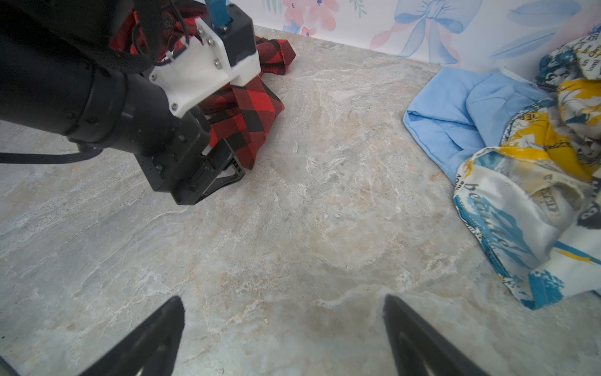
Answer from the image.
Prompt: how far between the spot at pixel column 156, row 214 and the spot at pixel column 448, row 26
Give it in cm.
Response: About 62.8 centimetres.

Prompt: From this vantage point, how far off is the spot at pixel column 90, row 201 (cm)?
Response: About 31.7 centimetres.

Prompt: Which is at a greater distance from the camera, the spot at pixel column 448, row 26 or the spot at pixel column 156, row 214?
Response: The spot at pixel column 448, row 26.

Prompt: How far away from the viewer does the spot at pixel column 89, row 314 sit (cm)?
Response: About 24.3 centimetres.

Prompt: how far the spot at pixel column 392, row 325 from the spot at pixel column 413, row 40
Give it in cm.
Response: About 57.5 centimetres.

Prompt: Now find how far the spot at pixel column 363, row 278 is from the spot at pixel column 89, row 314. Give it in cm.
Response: About 32.2 centimetres.

